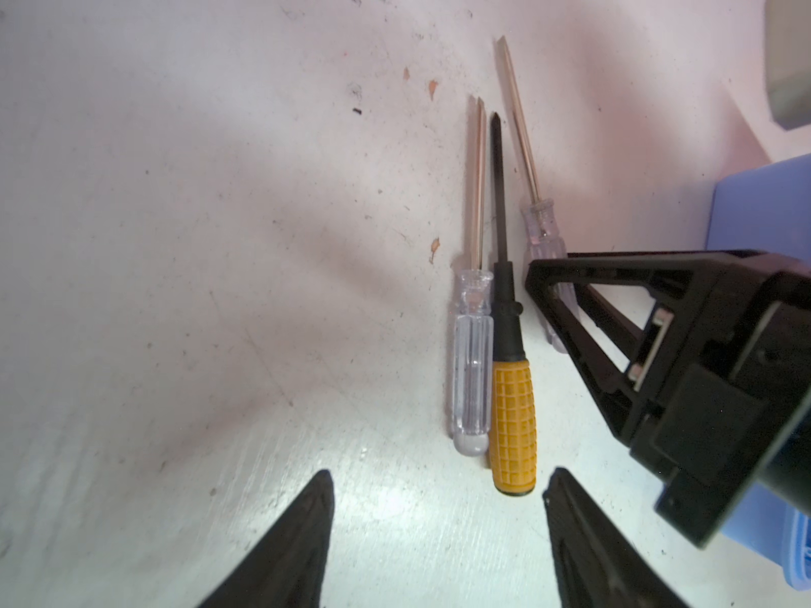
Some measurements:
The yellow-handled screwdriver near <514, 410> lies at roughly 5.8 in from the camera.
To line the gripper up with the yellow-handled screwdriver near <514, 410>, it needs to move 1.3 in to the right.
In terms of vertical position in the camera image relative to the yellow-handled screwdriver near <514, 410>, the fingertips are further down.
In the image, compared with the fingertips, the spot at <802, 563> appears lower.
